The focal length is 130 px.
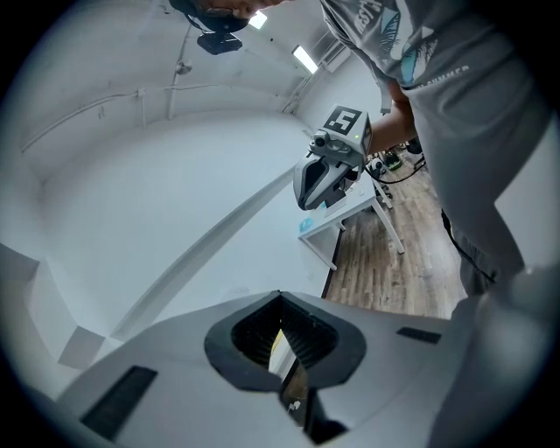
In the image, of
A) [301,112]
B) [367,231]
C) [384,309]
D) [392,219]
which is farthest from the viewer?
[301,112]

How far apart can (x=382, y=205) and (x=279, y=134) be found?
2.309 m

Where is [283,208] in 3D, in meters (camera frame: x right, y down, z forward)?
(0.036, -0.199, 1.684)

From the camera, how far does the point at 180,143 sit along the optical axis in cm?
107.2

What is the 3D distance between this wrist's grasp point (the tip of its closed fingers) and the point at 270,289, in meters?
1.188

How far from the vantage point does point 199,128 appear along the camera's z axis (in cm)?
130.5

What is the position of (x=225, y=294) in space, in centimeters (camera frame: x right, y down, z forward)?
(-43.7, 56.1, 93.5)

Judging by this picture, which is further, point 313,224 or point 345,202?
point 313,224

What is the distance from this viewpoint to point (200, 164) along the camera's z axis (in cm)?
111.8

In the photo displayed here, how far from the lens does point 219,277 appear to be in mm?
964

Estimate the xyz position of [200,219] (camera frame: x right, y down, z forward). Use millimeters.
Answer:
(-600, -38, 911)

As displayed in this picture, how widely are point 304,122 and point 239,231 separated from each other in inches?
175.47

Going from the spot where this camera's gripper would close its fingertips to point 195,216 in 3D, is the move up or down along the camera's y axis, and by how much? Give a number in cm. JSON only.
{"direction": "up", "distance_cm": 11.1}

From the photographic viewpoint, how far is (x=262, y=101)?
7.587 feet

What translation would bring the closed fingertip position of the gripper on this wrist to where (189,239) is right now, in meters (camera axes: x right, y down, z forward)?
(-0.639, 0.052, 0.701)

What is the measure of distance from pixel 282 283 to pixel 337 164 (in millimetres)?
1250

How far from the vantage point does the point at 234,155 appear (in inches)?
55.57

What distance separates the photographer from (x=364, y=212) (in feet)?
7.089

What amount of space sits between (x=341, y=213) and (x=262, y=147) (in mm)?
1477

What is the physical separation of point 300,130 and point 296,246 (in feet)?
10.912

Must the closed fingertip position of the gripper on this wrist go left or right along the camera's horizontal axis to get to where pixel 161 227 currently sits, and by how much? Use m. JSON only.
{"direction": "left", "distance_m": 0.808}

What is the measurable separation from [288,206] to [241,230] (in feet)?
2.531

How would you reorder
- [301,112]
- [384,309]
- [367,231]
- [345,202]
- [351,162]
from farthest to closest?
[301,112]
[367,231]
[345,202]
[384,309]
[351,162]

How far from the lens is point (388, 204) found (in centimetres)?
164.8

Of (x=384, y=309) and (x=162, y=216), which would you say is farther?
(x=384, y=309)

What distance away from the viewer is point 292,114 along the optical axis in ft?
12.089

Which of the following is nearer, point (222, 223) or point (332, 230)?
point (222, 223)
